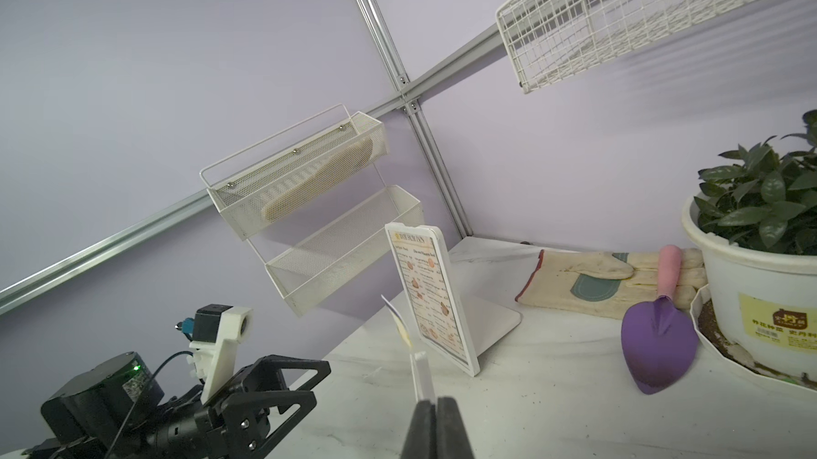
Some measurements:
- If the robot's rightward approach in the camera view was meant to end in line with the purple trowel, which error did it make, overshot or stopped short?
= stopped short
- If this photo were cropped to just its right half, would most of the purple trowel survive the crop?
= yes
- To centre the potted plant, which direction would be productive to pan, left or right?
= right
- If you guide a person facing the camera toward the potted plant by clock directions, with 12 straight ahead, is it closer to 9 o'clock or 3 o'clock?
= 9 o'clock
